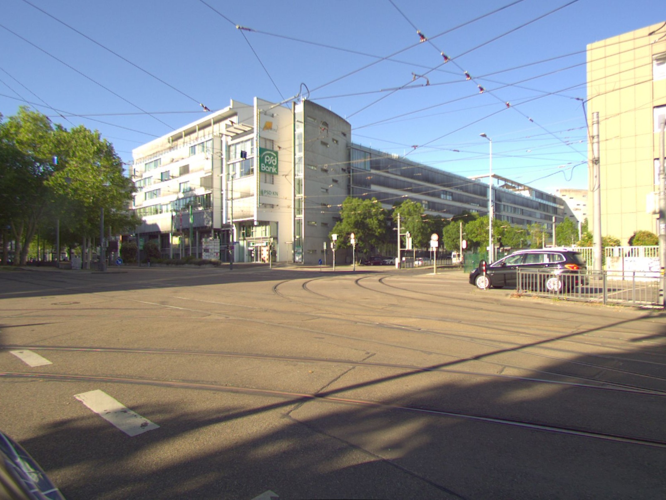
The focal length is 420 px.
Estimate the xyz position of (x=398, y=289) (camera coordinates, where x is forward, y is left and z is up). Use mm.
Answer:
(19842, -3167, -1828)

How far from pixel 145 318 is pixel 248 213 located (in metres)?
55.3

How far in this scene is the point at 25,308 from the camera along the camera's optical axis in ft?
47.4

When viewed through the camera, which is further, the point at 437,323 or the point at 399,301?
the point at 399,301

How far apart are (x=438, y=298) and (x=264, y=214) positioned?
51924mm

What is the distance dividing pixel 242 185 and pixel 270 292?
5009 cm

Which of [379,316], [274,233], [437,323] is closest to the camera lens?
[437,323]

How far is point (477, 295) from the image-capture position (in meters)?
15.3

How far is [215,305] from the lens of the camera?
14.3 meters

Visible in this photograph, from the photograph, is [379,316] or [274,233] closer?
[379,316]

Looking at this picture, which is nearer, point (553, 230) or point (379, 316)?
point (379, 316)

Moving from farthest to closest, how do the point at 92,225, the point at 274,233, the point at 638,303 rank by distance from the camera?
the point at 274,233 > the point at 92,225 > the point at 638,303

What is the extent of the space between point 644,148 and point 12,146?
8429cm

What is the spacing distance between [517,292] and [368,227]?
49.2 m

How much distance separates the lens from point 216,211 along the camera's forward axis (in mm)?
75054

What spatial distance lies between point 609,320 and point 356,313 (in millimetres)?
6175

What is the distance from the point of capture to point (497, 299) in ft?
46.0

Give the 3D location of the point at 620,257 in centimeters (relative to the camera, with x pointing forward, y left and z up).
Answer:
(2387, -1686, -40)

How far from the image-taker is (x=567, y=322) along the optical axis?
372 inches

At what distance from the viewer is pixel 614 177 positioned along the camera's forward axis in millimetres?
38728

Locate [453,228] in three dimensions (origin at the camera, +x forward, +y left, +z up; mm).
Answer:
(69198, -20222, 3523)

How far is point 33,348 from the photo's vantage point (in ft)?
24.8

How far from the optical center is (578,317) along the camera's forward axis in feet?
32.7
